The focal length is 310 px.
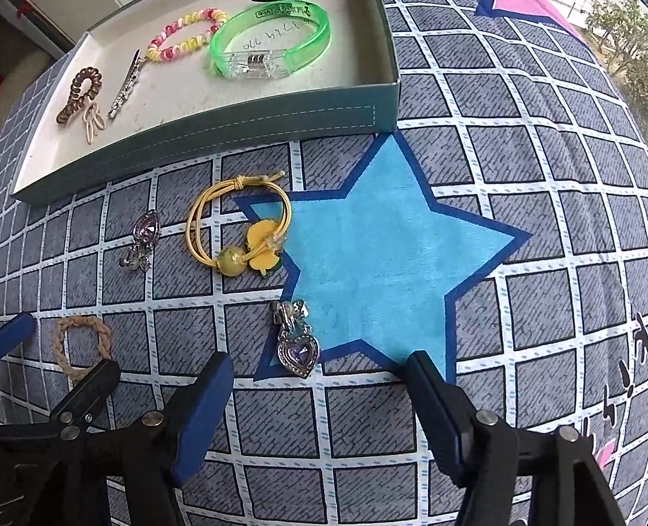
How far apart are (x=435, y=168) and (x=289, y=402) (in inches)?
4.98

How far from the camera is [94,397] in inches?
4.36

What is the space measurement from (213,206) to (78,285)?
113 mm

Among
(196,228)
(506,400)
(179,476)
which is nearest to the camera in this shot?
(179,476)

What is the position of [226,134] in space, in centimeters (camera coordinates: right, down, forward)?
(-4.7, -6.3, 13.7)

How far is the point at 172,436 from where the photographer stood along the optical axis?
0.065 meters

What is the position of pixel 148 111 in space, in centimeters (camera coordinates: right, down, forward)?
(-11.9, -10.6, 16.7)

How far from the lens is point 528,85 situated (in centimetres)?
13.4

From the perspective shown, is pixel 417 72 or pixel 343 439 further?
pixel 417 72

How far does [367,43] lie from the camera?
0.496 ft

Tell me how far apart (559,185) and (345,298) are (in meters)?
0.127

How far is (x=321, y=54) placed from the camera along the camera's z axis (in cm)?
15.3

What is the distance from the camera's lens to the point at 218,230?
0.145 metres

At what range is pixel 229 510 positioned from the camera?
116 millimetres

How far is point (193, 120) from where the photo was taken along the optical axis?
4.73 inches

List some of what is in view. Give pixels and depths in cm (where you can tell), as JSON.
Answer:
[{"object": "purple charm", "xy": [143, 237], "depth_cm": 14.7}, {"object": "heart pendant", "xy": [297, 344], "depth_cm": 12.5}, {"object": "yellow hair tie", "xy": [236, 227]}]

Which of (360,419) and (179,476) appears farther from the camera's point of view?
(360,419)

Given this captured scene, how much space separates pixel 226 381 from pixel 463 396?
84mm
